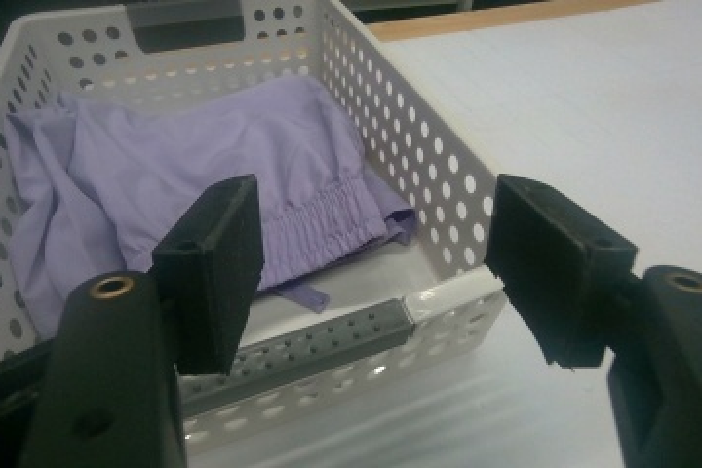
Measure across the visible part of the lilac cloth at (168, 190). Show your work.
Physical size: about 17.1 cm
Edge pixels: (19, 223), (362, 149)
Apparent size = sqrt((362 - 19)^2 + (223 - 149)^2) = 351 px
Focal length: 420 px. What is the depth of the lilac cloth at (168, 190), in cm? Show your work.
Depth = focal length * physical size / apparent size = 420 * 17.1 / 351 = 20.5 cm
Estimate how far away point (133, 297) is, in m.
0.070
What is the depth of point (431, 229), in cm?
22.9
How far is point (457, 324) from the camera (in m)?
0.170
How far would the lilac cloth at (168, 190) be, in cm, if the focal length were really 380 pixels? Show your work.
Depth = focal length * physical size / apparent size = 380 * 17.1 / 351 = 18.5 cm
